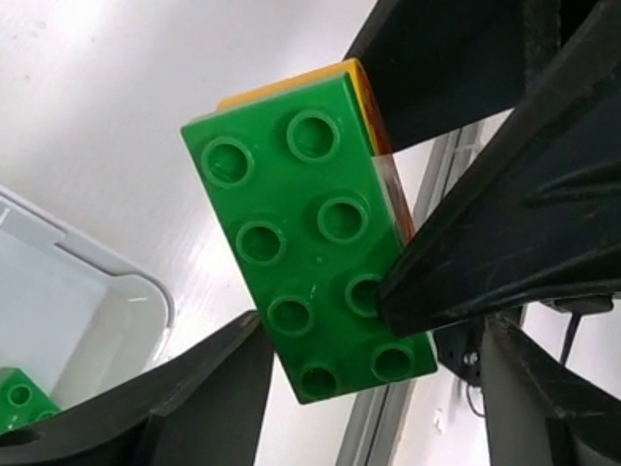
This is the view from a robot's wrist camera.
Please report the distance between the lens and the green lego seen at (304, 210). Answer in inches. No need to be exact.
~5 inches
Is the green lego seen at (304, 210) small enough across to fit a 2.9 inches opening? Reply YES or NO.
YES
